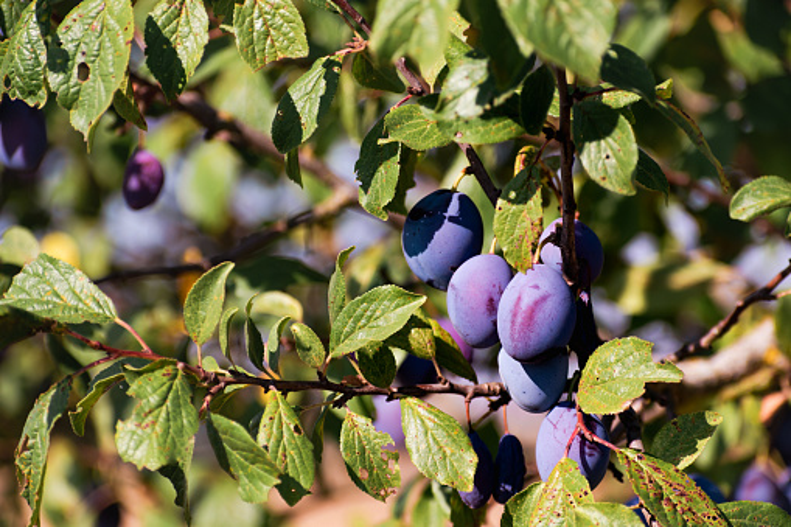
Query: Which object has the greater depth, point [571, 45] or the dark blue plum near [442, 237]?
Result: That's the dark blue plum near [442, 237].
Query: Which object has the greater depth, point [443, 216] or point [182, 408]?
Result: That's point [443, 216].
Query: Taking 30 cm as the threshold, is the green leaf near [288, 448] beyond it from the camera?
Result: Yes.
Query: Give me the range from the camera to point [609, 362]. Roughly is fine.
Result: I'd estimate 45 cm.
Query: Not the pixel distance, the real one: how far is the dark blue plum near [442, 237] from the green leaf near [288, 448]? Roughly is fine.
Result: Straight line: 12 cm.
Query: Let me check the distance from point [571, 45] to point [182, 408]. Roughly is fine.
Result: About 19 cm.
